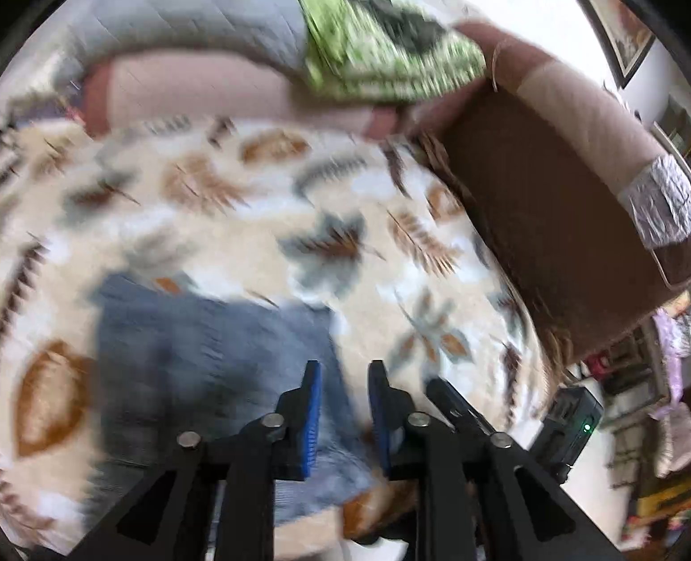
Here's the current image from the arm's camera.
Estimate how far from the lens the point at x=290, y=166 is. approximately 46.1 centimetres
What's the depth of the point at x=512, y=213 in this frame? approximately 56.1 centimetres
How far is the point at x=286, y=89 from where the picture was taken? approximately 48.2 centimetres
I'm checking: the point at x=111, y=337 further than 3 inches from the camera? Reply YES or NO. YES
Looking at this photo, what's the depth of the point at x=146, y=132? approximately 37.8 centimetres
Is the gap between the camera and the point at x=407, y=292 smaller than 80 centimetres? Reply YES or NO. YES
